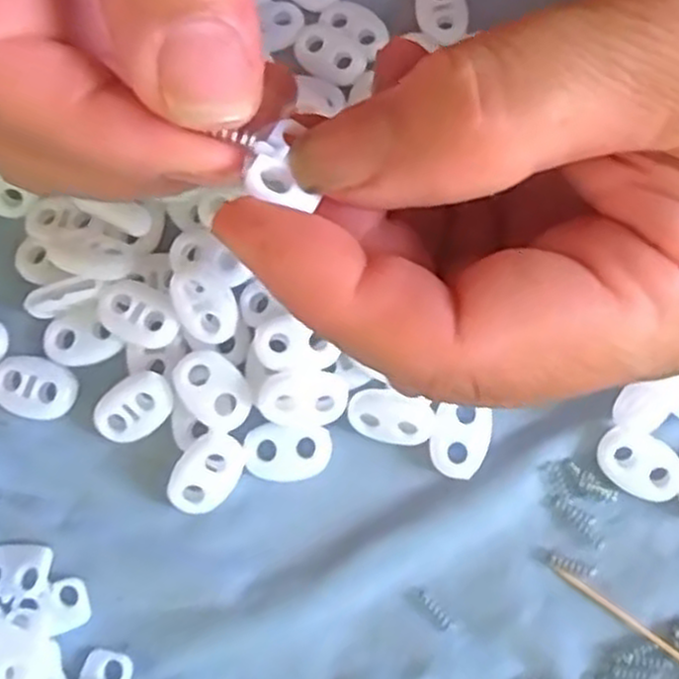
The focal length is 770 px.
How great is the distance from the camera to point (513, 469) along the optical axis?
203 millimetres

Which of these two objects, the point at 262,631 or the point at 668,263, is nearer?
the point at 668,263

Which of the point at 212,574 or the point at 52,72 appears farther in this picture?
the point at 212,574

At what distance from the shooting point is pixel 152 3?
0.113 meters

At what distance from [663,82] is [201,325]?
0.445 ft

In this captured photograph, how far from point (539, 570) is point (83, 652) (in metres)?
0.116

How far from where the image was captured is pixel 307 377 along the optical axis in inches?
8.00

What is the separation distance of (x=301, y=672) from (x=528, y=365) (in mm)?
133

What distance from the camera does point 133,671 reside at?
21.3cm

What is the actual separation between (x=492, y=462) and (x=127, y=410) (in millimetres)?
95

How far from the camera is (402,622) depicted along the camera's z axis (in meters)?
0.207

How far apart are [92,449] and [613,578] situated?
139 millimetres

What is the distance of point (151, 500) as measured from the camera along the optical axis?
0.713 feet

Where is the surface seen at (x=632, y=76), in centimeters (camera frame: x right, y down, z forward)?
(4.3, -3.8, 10.5)

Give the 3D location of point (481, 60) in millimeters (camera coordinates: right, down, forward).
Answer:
(21, -40, 106)

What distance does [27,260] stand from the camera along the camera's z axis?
22.3 centimetres

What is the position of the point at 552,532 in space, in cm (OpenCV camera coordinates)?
(5.6, 4.8, 20.5)

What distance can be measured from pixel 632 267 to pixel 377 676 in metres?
0.140

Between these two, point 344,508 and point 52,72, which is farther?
point 344,508

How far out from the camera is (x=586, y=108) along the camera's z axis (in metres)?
0.106

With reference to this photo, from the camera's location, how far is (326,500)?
0.211 m
